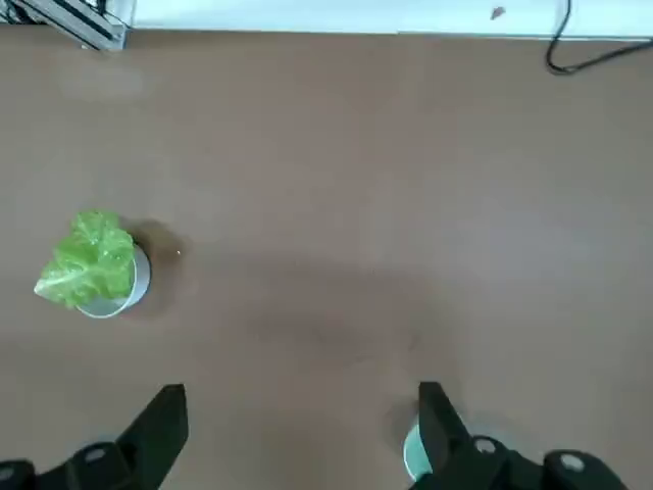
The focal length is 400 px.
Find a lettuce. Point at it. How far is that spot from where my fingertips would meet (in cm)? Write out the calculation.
Where the fingertips would meet: at (306, 385), depth ≈ 15.6 cm
Lettuce: at (89, 267), depth ≈ 54.1 cm
Forward = object depth - fingertip depth = 54.1 - 15.6 = 38.5 cm
Right of the fingertips ≈ -32.0 cm
Down from the fingertips ≈ -2.5 cm
Total distance = √(forward² + right² + down²) = √(38.5² + (-32.0)² + (-2.5)²) = 50.1 cm
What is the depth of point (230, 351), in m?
0.54
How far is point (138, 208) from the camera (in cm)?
58.6
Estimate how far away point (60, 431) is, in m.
0.61
